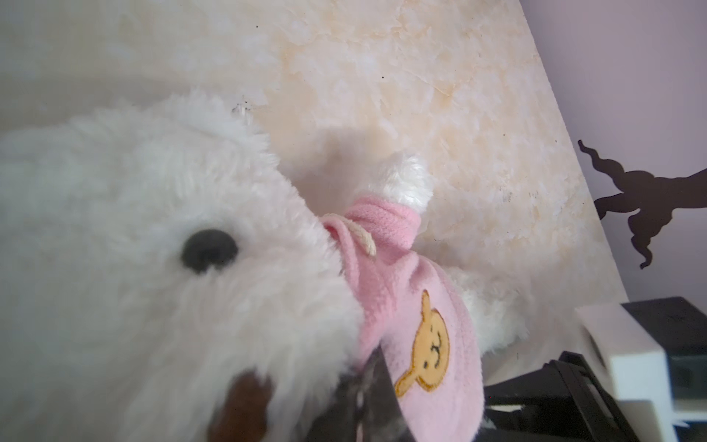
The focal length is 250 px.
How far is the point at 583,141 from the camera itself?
50.8 cm

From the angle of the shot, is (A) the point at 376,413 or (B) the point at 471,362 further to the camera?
(B) the point at 471,362

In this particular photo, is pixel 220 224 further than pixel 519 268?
No

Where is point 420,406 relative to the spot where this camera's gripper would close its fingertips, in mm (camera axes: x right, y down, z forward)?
(25, 20, 1)

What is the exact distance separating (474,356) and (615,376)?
61 mm

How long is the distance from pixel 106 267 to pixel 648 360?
0.202m

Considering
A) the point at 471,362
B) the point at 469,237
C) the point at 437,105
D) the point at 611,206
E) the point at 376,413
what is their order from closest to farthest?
the point at 376,413 < the point at 471,362 < the point at 469,237 < the point at 437,105 < the point at 611,206

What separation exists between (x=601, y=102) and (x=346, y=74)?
53.8 cm

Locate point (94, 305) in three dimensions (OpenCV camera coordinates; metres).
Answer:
(-0.069, 0.024, 0.065)

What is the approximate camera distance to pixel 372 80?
10.23 inches

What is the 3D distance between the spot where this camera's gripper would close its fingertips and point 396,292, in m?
0.027

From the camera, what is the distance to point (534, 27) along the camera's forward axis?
1.774ft

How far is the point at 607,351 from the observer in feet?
0.378

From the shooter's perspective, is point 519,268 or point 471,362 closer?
point 471,362

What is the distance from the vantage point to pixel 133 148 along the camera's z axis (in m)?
0.079

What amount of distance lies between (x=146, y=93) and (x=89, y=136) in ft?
0.369

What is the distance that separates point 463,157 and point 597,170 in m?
0.406

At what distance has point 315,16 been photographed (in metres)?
0.242

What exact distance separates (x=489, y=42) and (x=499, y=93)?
0.291ft

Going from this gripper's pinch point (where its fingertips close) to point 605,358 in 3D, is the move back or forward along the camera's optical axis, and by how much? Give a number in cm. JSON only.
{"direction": "forward", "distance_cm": 2.4}

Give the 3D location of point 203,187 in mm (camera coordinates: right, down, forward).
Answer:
(-51, -7, 82)

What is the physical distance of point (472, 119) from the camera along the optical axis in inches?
13.01

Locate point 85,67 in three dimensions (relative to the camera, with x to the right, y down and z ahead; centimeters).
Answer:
(-16.6, -8.1, 15.0)

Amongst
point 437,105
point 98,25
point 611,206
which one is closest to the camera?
point 98,25

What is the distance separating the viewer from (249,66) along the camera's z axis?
200mm

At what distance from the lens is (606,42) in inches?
17.98

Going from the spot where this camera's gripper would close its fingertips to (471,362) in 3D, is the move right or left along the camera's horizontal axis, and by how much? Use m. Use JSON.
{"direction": "right", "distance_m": 0.059}
